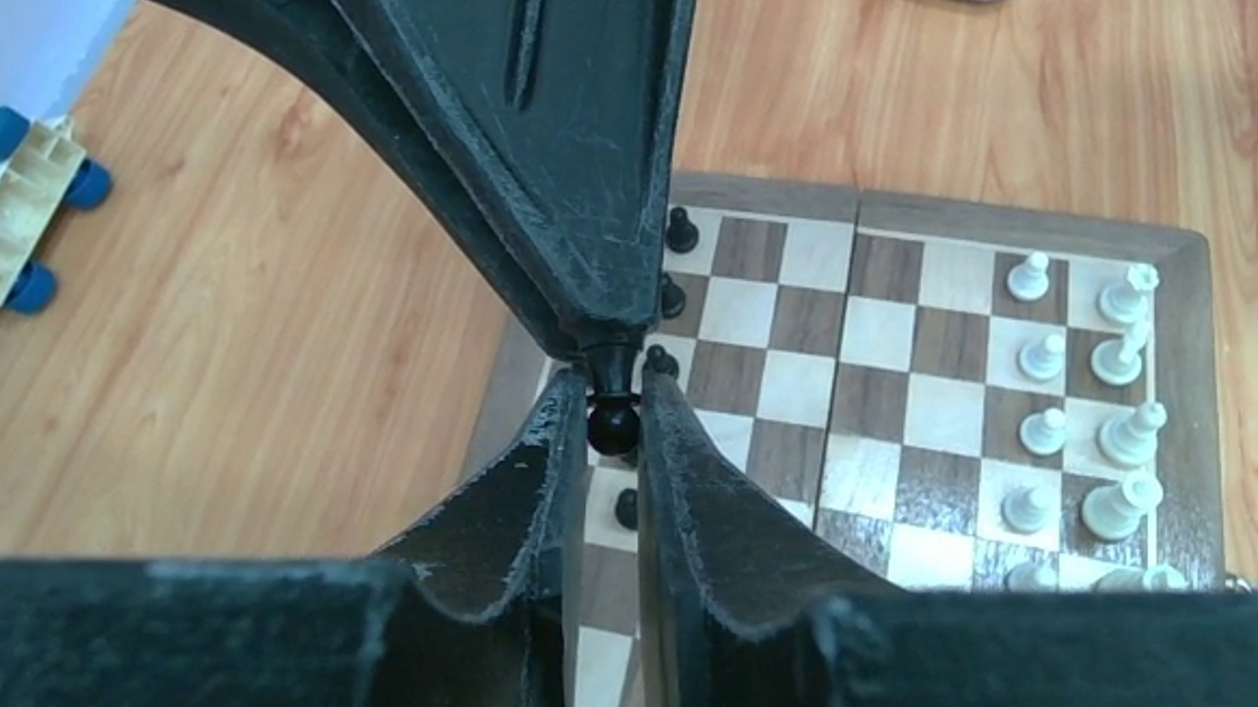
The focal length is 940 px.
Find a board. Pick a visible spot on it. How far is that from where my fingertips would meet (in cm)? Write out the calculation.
Where the fingertips would meet: at (615, 394), depth ≈ 14.9 cm
Board: at (852, 327), depth ≈ 39.0 cm
Forward = object depth - fingertip depth = 39.0 - 14.9 = 24.1 cm
Right of the fingertips ≈ 9.7 cm
Down from the fingertips ≈ 0.1 cm
Straight-line distance = √(forward² + right² + down²) = √(24.1² + 9.7² + 0.1²) = 26.0 cm
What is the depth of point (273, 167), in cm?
50.7
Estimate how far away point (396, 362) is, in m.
0.441
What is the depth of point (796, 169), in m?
0.460
